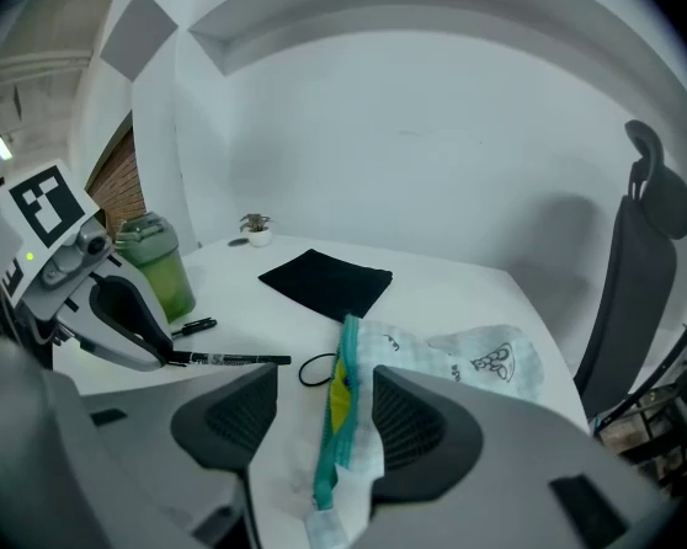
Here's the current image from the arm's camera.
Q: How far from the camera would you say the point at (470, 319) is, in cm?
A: about 24.4 cm
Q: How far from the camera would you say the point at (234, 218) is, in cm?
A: about 61.1 cm
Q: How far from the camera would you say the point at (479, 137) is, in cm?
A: about 32.9 cm
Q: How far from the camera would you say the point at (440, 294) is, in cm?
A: about 29.6 cm
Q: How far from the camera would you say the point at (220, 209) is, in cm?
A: about 54.7 cm
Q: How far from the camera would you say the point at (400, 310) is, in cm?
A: about 26.0 cm
